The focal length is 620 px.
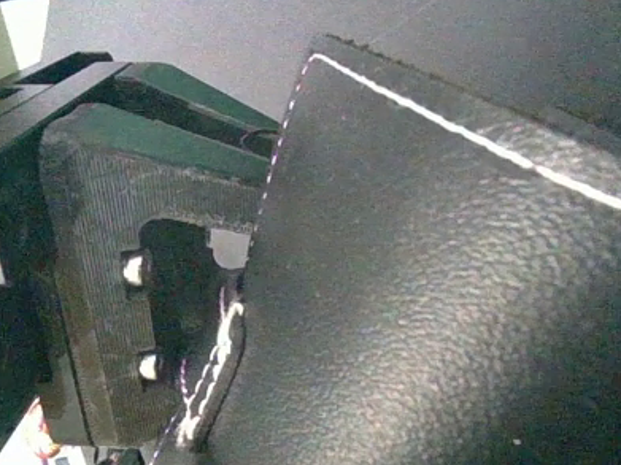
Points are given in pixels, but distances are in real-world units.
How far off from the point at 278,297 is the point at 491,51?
8.8 centimetres

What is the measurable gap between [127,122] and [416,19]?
0.084m

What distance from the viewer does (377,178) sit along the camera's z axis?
6.3 centimetres

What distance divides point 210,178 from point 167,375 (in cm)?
4.2

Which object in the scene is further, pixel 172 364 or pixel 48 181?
pixel 172 364

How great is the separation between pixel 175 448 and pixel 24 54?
557mm

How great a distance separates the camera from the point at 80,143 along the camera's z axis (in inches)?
3.72

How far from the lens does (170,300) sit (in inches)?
4.69

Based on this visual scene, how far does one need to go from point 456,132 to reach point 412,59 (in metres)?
0.106

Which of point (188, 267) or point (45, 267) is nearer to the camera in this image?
point (45, 267)

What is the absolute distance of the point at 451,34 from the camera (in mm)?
147

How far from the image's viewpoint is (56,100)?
0.108 meters

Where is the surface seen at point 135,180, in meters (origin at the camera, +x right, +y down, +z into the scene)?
(-0.028, -0.008, 0.097)

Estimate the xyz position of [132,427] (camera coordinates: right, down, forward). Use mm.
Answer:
(-35, 38, 117)

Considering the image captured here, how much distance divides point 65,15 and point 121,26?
15.0cm

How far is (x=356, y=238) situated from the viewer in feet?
0.214

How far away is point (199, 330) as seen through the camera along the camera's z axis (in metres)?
0.130

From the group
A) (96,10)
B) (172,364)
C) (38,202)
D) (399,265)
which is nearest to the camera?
(399,265)

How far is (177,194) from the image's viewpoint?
0.099 m

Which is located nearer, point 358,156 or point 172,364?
point 358,156

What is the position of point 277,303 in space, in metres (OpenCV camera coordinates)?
(-0.004, 0.009, 0.075)

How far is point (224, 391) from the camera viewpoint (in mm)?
85

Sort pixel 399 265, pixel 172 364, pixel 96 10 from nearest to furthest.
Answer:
1. pixel 399 265
2. pixel 172 364
3. pixel 96 10
